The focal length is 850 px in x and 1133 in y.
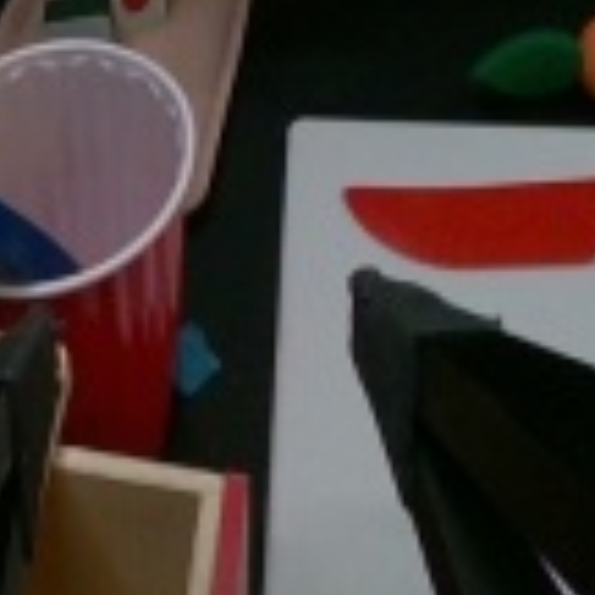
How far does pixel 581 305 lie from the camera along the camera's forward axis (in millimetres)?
353

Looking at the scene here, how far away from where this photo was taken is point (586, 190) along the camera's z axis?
0.387 m

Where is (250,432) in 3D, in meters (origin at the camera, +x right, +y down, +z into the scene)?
(-0.018, 0.037, 0.322)

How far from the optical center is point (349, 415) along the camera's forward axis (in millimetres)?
324

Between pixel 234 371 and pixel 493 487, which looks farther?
pixel 234 371

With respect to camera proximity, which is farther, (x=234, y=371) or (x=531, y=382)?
(x=234, y=371)

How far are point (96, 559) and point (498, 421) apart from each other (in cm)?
15.6

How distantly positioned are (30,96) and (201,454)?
11.6cm

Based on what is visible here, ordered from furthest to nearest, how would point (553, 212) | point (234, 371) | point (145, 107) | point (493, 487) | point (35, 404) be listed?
point (553, 212) > point (234, 371) > point (145, 107) > point (35, 404) > point (493, 487)

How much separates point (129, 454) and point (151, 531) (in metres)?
0.072

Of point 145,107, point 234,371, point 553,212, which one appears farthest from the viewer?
point 553,212

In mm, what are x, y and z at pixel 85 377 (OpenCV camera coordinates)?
(-64, 18, 253)

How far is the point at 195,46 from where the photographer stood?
1.472 feet

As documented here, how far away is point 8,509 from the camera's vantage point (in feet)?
0.384

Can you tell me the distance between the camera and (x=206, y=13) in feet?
1.523

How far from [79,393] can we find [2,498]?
0.144 metres

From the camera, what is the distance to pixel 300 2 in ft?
1.550

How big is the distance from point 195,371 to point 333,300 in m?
0.061

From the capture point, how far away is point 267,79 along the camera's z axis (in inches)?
17.13

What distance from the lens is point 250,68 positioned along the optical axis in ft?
1.443

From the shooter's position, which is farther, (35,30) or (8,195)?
(35,30)

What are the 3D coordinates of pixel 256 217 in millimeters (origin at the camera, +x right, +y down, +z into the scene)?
(-19, -27, 381)

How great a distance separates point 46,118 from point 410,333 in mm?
206
